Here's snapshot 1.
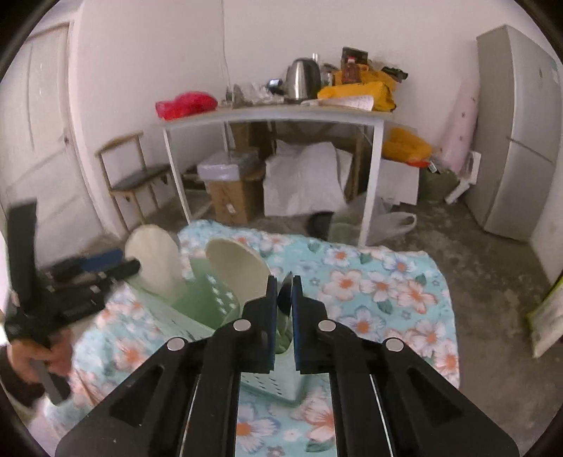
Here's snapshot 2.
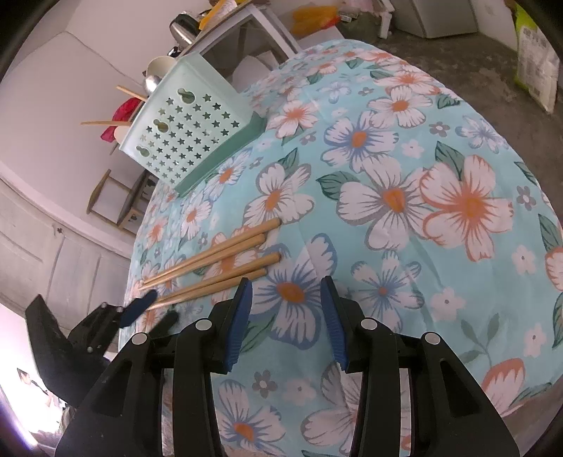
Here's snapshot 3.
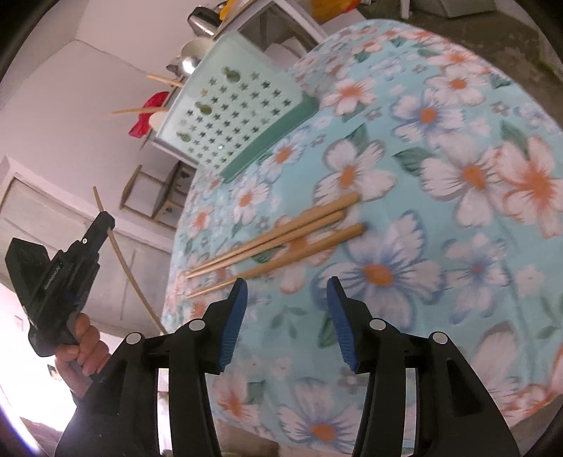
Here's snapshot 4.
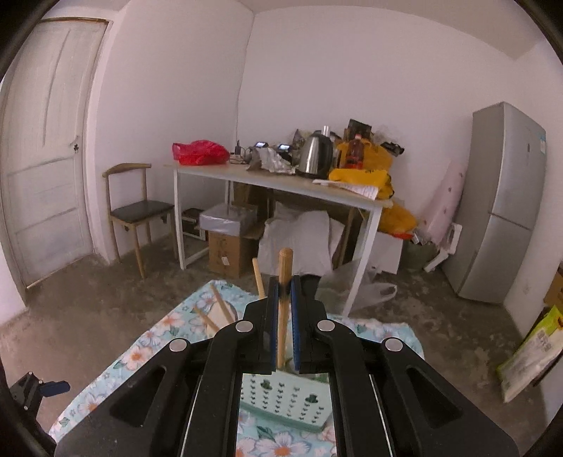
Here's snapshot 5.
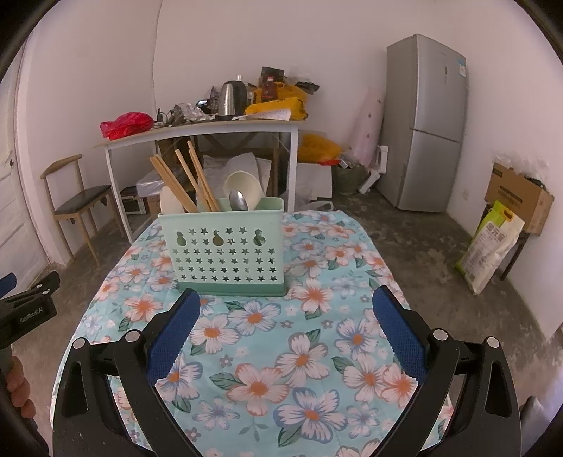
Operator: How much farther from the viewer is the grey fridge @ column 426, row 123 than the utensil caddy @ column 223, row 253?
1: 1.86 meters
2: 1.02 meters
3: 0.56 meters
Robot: 2
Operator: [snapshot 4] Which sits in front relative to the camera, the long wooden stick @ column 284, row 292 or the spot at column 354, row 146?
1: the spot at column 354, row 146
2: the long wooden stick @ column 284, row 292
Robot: 2
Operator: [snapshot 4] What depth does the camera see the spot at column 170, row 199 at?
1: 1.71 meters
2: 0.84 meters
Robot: 1
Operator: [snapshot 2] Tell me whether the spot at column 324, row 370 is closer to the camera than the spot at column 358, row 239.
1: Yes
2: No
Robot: 1
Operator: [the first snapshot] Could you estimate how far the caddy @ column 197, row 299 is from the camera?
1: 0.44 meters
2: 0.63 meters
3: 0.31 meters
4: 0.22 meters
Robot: 4
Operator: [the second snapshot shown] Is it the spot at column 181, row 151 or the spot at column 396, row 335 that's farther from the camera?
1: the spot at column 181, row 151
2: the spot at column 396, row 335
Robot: 1
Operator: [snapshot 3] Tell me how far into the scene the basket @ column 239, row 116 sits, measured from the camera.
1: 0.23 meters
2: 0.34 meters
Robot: 1
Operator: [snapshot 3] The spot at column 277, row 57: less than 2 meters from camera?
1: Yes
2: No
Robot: 1
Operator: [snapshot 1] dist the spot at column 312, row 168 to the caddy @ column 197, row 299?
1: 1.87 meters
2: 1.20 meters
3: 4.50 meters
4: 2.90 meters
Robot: 2
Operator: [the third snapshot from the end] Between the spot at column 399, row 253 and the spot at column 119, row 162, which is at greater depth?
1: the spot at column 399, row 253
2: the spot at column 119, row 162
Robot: 2
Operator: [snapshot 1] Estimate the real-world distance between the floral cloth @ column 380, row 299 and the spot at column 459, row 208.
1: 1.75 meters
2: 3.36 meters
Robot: 1
